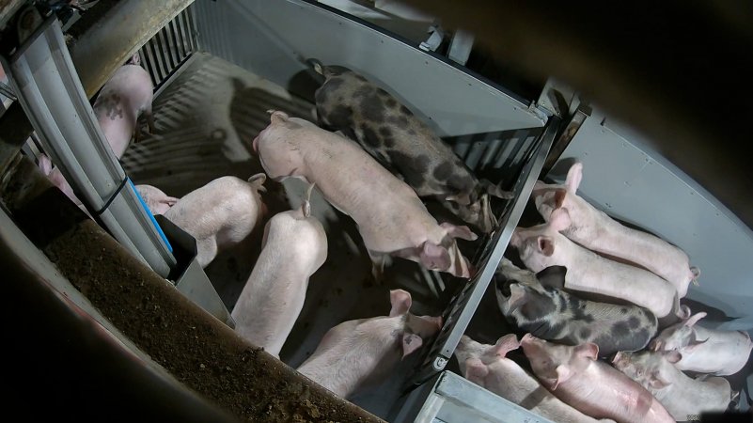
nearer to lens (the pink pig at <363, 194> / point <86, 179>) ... Point <86, 179>.
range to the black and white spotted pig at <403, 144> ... 3.52 metres.
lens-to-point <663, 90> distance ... 1.23 metres.
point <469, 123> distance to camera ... 3.54 metres.
